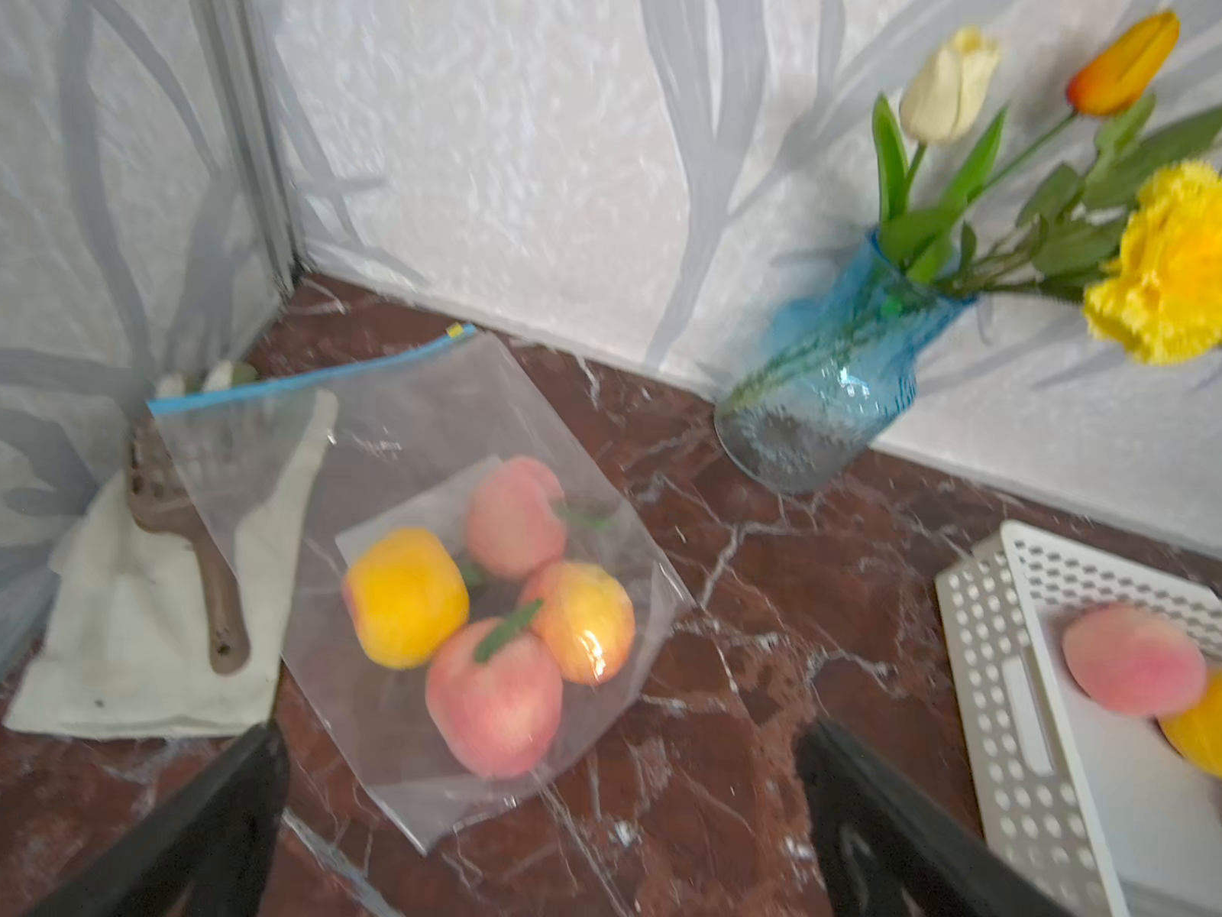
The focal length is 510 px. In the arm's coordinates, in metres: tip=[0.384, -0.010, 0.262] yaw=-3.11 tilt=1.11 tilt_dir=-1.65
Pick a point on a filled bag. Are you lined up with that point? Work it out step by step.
Filled bag: at (384, 429)
Going straight down, the gripper lands at: (454, 819)
Gap right in the picture: about -0.082 m
Gap up in the picture: about 0.252 m
Picture right, in the arm's axes = (cos(yaw), sin(yaw)) = (cos(-3.11), sin(-3.11)) = (-1.000, -0.032)
Picture up, in the arm's axes = (-sin(yaw), cos(yaw)) = (0.032, -1.000)
Move = gap right * picture right + gap up * picture up = -0.082 * (-1.000, -0.032) + 0.252 * (0.032, -1.000) = (0.090, -0.249) m
New position = tip + move = (0.384, -0.010) + (0.090, -0.249) = (0.474, -0.259) m
Distance to move = sqrt(0.090^2 + (-0.249)^2) = 0.265 m
Lined up (within 0.02 m)? 0.265 >= 0.02, so no
